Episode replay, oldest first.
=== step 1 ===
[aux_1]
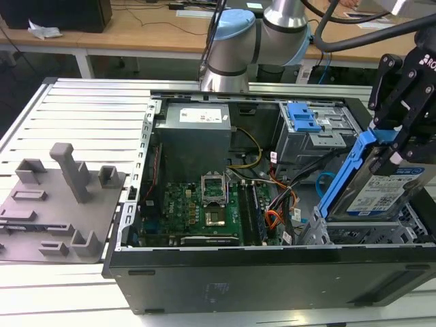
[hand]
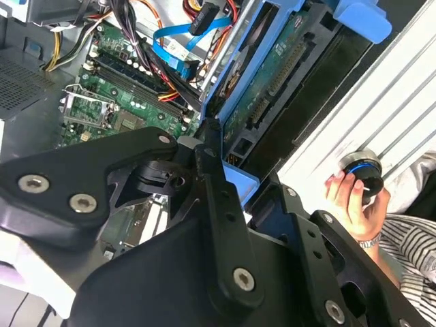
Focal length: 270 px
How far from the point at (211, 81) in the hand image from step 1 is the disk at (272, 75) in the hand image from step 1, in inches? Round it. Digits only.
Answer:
6
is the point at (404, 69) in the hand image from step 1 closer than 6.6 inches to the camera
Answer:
No.
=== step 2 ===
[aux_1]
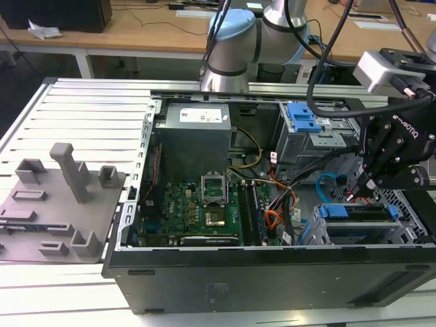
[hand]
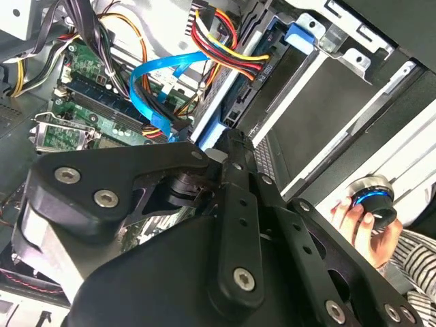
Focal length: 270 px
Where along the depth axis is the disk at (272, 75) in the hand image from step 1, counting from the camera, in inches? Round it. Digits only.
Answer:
4
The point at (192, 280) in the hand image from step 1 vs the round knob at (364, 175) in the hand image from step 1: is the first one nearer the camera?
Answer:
Yes.
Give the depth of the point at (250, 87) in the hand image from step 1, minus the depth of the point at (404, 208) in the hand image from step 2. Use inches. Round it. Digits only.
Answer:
-20
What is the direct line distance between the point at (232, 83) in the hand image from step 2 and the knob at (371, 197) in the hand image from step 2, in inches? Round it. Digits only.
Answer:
12
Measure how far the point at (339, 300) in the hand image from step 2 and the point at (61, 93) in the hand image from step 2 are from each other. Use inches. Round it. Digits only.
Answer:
13
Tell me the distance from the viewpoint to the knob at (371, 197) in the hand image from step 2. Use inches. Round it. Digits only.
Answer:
15
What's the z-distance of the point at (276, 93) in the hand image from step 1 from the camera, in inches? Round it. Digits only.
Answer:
5
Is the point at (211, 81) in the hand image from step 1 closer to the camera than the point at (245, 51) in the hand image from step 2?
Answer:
No.
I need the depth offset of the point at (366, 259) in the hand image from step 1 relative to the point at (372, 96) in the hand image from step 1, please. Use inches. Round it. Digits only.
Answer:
-12
